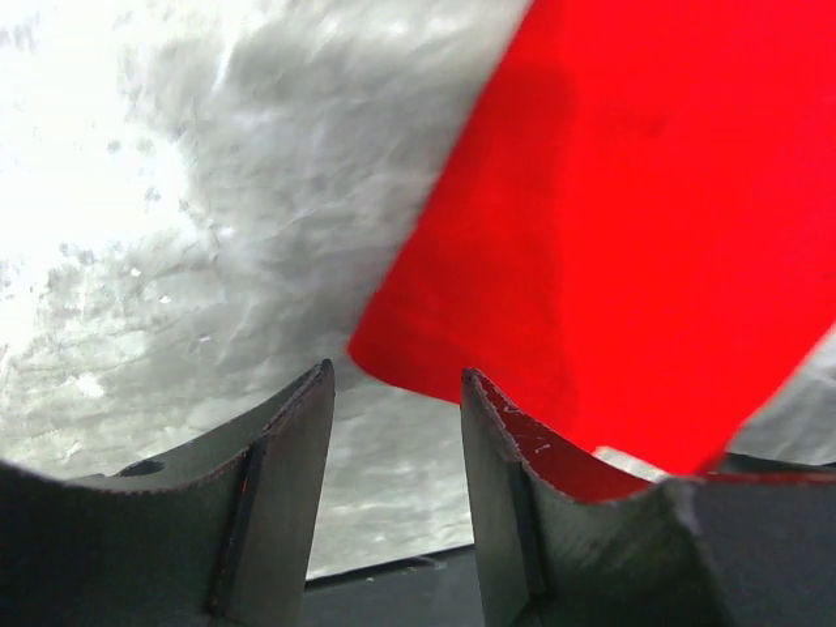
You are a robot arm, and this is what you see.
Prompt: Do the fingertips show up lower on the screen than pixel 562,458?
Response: no

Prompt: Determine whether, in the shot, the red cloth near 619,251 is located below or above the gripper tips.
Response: above

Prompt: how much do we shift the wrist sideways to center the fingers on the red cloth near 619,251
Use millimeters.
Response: right 78

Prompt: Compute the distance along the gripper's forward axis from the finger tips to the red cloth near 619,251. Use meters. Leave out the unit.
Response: 0.053

